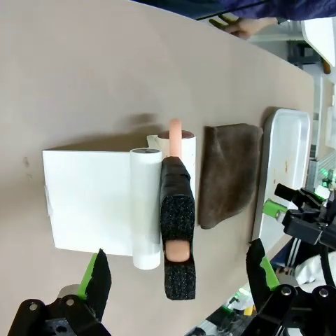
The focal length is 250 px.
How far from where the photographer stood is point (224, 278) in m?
0.525

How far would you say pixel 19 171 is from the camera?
0.204 m

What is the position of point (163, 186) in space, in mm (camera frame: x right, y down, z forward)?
(-3, 12, 163)

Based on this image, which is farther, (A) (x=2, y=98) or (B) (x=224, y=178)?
(B) (x=224, y=178)

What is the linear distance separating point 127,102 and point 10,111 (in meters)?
0.126

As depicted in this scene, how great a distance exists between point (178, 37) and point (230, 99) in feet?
0.477

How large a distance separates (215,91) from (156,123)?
0.126 meters

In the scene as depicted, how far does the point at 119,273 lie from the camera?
1.015 ft

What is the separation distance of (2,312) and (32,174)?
160mm

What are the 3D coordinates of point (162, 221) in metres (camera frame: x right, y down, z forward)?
(-0.003, 0.031, 0.147)

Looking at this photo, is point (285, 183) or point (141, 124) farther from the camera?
point (285, 183)

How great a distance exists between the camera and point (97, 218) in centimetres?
22.5

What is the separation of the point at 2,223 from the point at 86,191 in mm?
88

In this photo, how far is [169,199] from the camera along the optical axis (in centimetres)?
14.2

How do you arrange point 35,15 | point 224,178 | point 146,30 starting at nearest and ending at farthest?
point 35,15 → point 146,30 → point 224,178

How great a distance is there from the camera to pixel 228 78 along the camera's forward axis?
0.393 meters

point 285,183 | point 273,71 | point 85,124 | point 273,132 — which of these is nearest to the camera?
point 85,124

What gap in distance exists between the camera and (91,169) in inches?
8.46

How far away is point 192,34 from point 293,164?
532 mm

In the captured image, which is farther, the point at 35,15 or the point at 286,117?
the point at 286,117

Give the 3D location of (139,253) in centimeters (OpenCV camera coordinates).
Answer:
(-2.5, 7.6, 21.6)

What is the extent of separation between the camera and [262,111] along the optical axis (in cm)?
49.3

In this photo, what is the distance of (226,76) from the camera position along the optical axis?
0.389m
